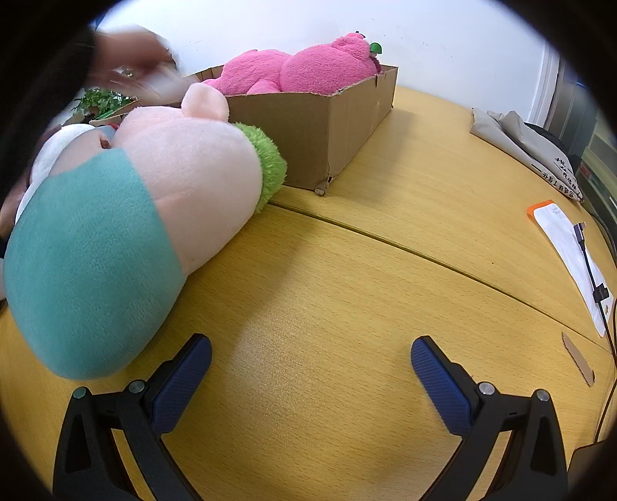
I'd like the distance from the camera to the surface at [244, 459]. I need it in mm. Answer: Its depth is about 79 mm.
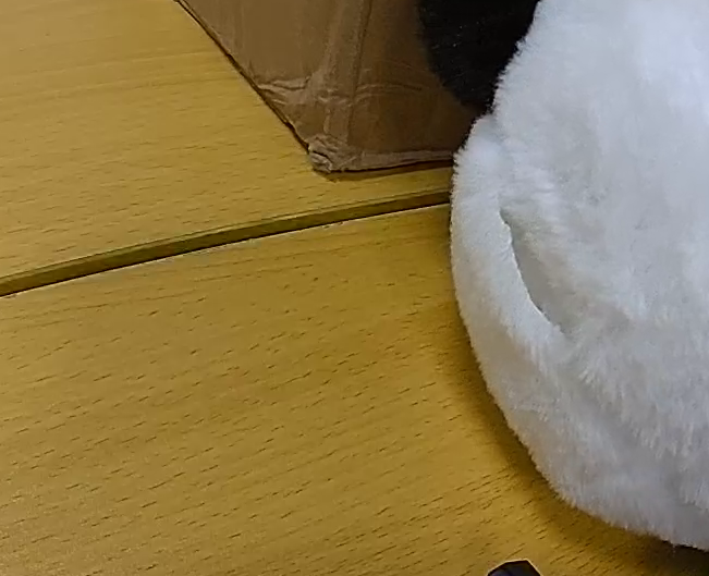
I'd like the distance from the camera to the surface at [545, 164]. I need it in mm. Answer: Its depth is about 115 mm.
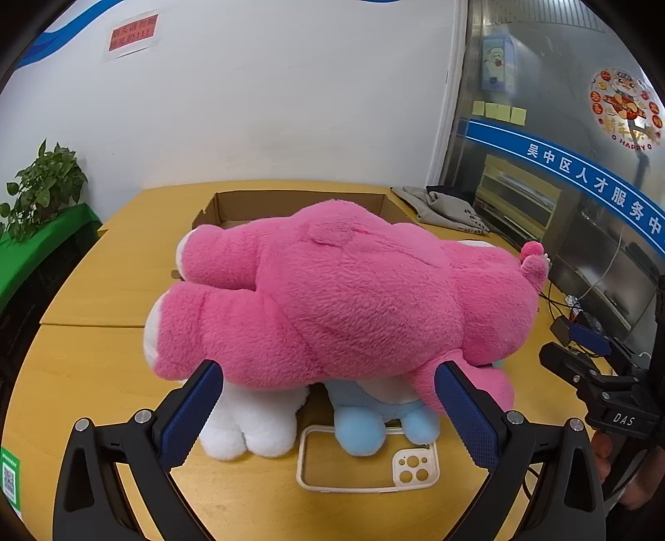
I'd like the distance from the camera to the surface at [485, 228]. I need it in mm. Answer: Its depth is about 794 mm.
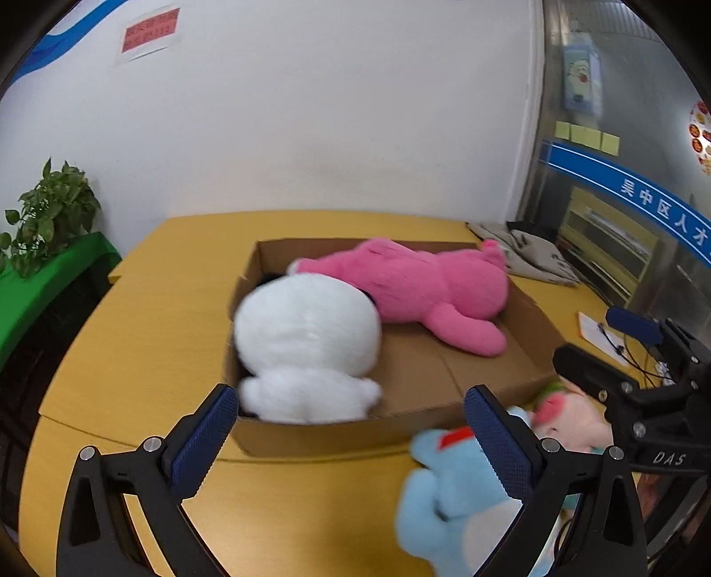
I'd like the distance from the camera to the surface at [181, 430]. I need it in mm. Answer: Its depth is about 69 mm.
